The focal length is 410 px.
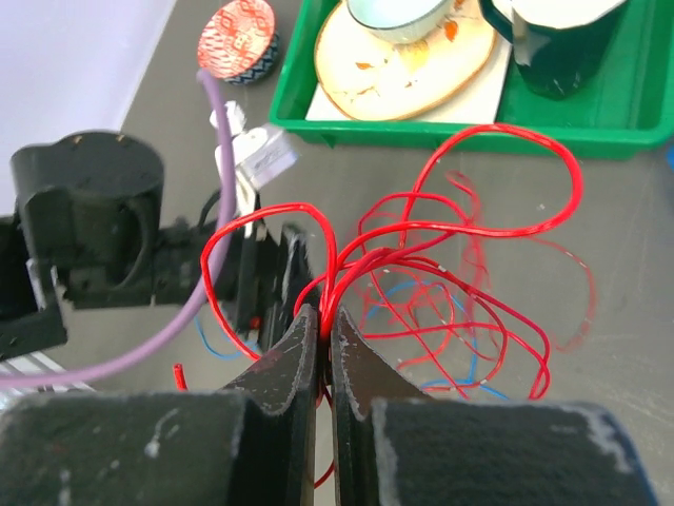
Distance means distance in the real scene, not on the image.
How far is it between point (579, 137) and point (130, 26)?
2.361 feet

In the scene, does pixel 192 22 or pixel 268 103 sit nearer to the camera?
pixel 268 103

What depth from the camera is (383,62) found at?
462 millimetres

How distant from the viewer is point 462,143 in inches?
16.20

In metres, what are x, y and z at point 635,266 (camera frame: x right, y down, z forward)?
(0.252, 0.008, 0.345)

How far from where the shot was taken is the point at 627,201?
35.8cm

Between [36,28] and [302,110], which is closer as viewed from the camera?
[302,110]

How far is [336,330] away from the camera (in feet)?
0.38

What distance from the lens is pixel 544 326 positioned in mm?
361

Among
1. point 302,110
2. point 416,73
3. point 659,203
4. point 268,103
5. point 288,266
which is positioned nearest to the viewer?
point 288,266

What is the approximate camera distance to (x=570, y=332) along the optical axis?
0.35 meters

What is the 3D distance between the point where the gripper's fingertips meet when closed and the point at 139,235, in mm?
150

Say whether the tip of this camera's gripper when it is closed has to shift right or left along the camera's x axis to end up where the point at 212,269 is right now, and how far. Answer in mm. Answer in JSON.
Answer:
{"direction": "left", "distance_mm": 81}

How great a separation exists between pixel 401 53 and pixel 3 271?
0.42 metres

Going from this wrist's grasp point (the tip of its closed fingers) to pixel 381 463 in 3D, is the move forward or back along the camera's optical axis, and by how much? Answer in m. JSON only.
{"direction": "back", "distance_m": 0.117}

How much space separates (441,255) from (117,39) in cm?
65.1

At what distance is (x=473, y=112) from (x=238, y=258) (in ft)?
0.91

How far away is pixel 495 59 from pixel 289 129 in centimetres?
22.3

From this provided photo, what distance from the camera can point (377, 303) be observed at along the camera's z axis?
0.42m

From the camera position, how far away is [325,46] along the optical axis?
482 mm

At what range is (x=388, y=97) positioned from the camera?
1.473ft

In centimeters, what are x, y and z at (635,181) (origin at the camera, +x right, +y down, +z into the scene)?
(26.3, -6.6, 35.9)

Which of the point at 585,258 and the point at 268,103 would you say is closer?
the point at 585,258

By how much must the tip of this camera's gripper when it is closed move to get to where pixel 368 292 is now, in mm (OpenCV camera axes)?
(36, 17, 282)

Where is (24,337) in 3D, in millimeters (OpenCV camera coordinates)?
(-175, 46, 229)

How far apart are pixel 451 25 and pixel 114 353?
1.899ft

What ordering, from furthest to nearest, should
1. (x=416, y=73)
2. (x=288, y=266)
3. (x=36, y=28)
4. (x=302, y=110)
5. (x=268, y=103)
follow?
(x=36, y=28) → (x=268, y=103) → (x=302, y=110) → (x=416, y=73) → (x=288, y=266)
